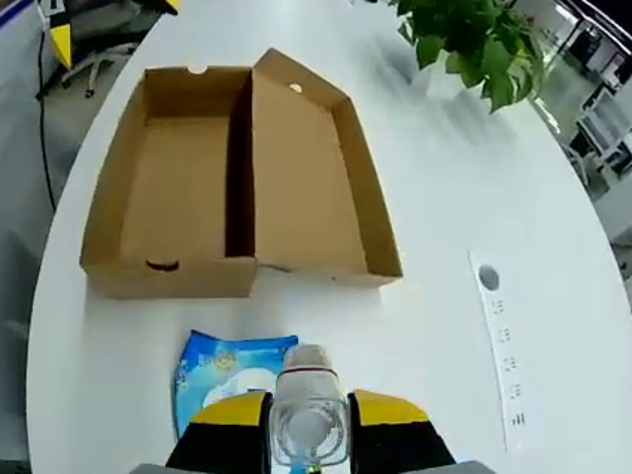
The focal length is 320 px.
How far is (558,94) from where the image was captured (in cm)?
311.1

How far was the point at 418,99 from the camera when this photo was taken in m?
0.60

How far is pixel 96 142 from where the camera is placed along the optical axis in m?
0.37

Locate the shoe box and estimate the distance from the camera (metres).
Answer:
[197, 179], 0.374 metres

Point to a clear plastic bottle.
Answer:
[310,428]

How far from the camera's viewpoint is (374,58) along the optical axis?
663 millimetres

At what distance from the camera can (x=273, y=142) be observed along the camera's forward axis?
33.1cm

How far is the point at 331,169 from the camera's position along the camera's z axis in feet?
1.28

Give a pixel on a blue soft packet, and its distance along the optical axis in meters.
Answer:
[222, 373], 0.240 meters

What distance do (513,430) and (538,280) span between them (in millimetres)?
252

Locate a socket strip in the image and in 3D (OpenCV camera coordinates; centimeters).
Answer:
[503,336], at (25.9, 13.3, 36.3)

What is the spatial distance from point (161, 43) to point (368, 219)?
0.60m

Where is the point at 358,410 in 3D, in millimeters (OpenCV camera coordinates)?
(14, 57, 91)

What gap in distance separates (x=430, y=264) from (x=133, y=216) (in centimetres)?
37.6

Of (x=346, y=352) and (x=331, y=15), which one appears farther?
(x=331, y=15)

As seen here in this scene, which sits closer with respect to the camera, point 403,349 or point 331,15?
point 403,349

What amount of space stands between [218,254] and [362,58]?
22.88 inches

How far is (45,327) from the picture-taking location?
0.789 ft

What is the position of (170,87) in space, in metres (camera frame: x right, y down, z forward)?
(-0.201, -0.213, 0.372)

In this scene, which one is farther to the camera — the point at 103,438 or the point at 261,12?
the point at 261,12

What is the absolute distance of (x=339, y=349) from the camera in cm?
31.2
